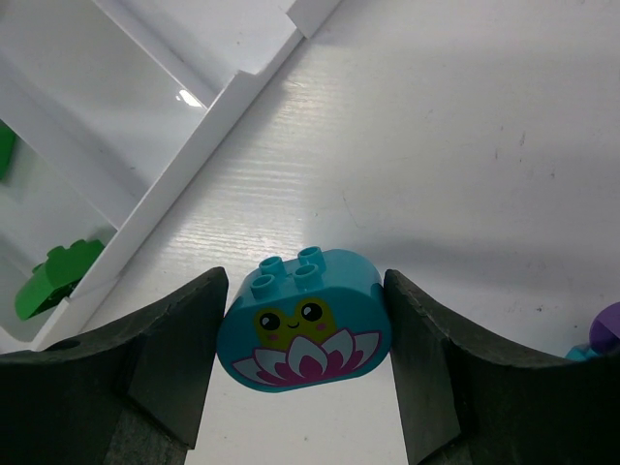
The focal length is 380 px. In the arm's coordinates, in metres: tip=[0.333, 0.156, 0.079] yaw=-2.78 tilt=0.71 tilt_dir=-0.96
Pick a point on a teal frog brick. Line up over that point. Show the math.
Teal frog brick: at (301, 334)
Going straight down, the gripper lands at: (304, 277)
Gap right in the picture ≈ 0.005 m
Gap up in the picture ≈ -0.012 m
Picture right, in the arm's axes = (cos(yaw), sin(yaw)) = (cos(-2.78), sin(-2.78)) = (-0.935, -0.354)
Picture up, in the arm's axes = (-sin(yaw), cos(yaw)) = (0.354, -0.935)
Move = gap right × picture right + gap up × picture up = 0.005 × (-0.935, -0.354) + (-0.012) × (0.354, -0.935) = (-0.009, 0.009) m
Goal = tip + move = (0.333, 0.156) + (-0.009, 0.009) = (0.324, 0.165) m
Length of the move = √((-0.009)² + 0.009²) = 0.013 m
Lined up before moving (within 0.02 m)? 0.013 < 0.02, so yes
